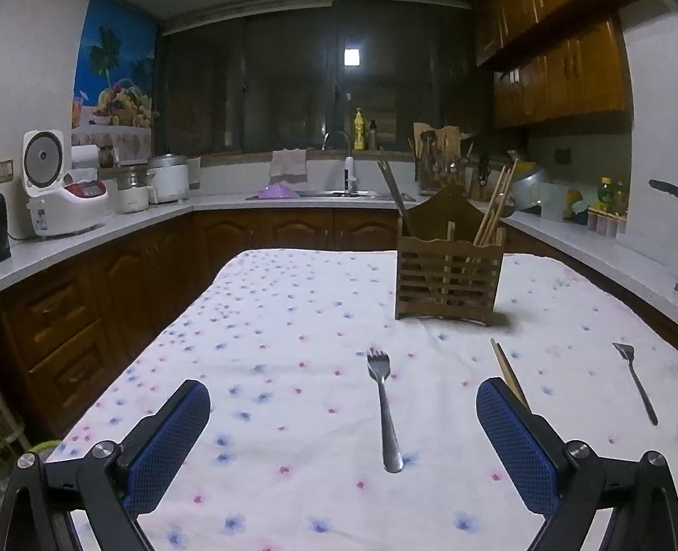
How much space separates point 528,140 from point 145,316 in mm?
2488

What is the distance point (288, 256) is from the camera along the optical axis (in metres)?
0.728

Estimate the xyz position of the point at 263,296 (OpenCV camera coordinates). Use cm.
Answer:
(-12.3, 3.3, 51.6)

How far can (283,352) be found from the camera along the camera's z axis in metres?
0.362

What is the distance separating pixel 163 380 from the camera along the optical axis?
0.299 m

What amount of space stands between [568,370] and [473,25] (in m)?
2.346

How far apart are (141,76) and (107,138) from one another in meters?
0.602

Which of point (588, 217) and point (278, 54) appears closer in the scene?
point (588, 217)

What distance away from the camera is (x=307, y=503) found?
0.589ft

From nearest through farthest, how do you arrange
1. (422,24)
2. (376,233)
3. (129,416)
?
(129,416) < (376,233) < (422,24)

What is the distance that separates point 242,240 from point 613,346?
4.869 ft

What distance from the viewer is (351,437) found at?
0.794 feet

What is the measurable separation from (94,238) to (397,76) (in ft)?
6.453

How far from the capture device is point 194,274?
157.0cm

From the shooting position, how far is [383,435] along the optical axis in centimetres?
24.4

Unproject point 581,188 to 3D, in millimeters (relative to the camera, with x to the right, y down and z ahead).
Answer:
(1258, -469, 1308)

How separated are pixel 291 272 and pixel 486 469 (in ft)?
1.670

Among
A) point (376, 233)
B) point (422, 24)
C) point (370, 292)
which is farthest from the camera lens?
point (422, 24)

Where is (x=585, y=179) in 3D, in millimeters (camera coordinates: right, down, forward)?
(1260, -505, 1261)

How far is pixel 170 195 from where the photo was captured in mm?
1612

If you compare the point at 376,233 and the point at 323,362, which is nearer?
the point at 323,362

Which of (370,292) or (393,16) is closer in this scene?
(370,292)

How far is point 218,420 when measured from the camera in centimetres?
25.2
